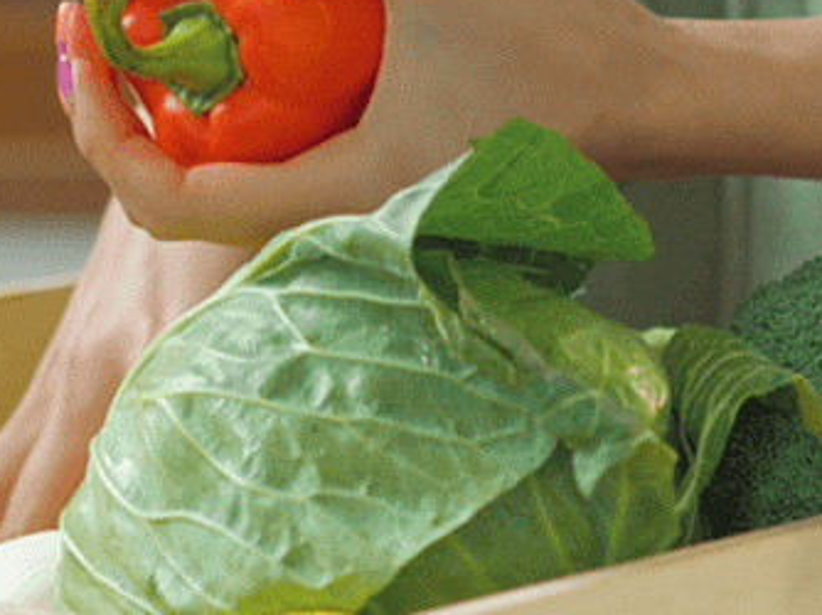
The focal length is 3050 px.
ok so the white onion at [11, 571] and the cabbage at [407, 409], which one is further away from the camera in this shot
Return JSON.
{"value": "white onion"}
